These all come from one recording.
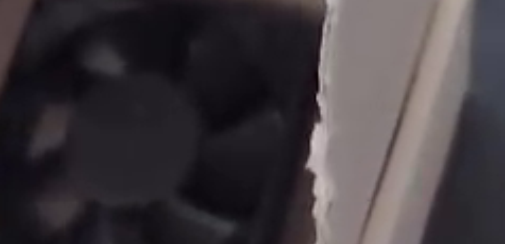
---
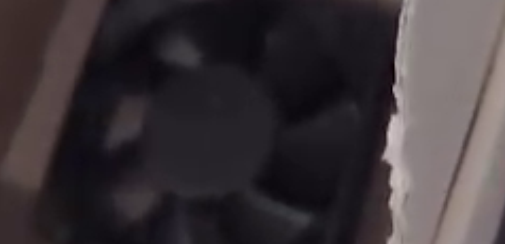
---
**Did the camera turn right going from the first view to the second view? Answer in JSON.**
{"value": "no"}

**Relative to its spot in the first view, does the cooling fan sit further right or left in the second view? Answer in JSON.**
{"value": "right"}

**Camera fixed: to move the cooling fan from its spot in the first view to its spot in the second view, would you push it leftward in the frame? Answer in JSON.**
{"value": "no"}

